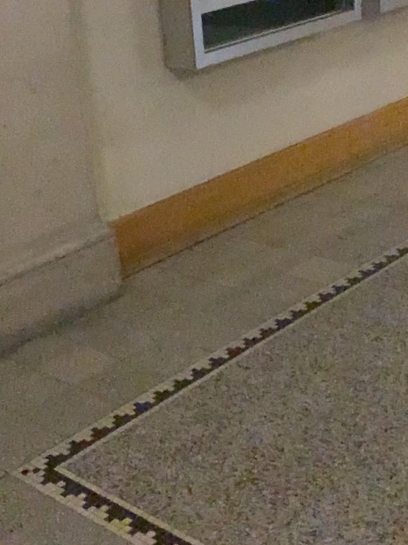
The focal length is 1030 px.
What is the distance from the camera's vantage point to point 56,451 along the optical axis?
2814mm

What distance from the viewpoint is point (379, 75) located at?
4.90 m

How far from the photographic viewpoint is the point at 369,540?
237 cm

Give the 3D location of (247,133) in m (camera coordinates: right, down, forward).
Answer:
(0.18, -0.58, 4.36)

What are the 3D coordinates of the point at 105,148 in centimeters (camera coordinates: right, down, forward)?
(-36, -46, 379)

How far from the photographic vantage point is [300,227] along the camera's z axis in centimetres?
420

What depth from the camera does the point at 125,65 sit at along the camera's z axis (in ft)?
12.3

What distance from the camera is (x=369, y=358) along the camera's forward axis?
3.14 metres

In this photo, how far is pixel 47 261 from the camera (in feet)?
11.4

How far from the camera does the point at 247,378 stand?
3105 mm

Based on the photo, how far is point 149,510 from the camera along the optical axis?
8.34ft
